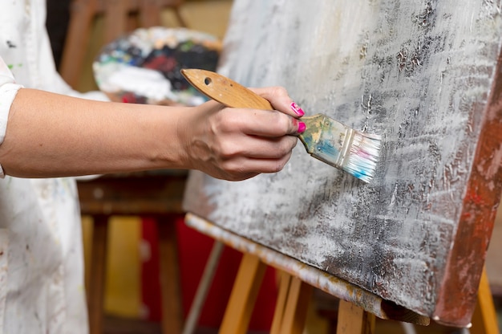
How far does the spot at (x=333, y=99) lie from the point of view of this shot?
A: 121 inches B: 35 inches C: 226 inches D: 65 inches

B: 35 inches

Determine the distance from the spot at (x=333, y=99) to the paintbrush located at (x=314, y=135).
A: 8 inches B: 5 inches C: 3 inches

B: 5 inches

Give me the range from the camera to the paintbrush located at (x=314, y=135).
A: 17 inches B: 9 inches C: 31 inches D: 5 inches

C: 31 inches

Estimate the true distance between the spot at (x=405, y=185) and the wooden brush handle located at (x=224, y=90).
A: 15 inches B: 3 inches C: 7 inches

C: 7 inches

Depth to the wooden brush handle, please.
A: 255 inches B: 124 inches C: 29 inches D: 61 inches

C: 29 inches

